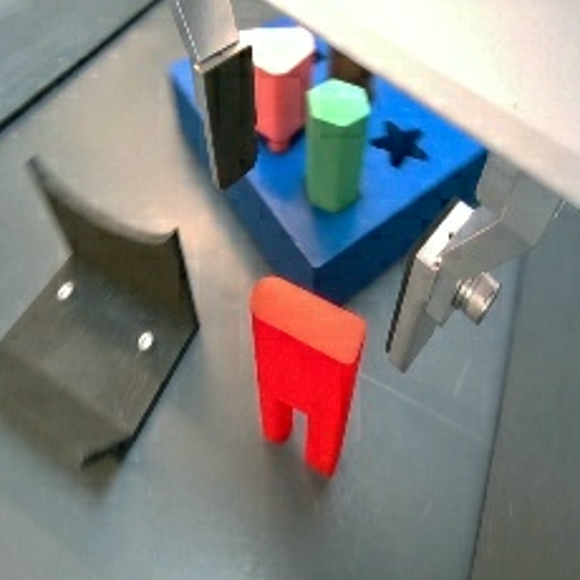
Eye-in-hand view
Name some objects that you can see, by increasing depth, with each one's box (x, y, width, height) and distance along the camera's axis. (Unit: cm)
- red plastic block: [250, 277, 116, 200]; 16.9 cm
- green hexagonal block: [305, 78, 66, 134]; 24.2 cm
- blue shape sorter board: [169, 58, 318, 245]; 26.0 cm
- pink plastic block: [242, 28, 73, 123]; 27.0 cm

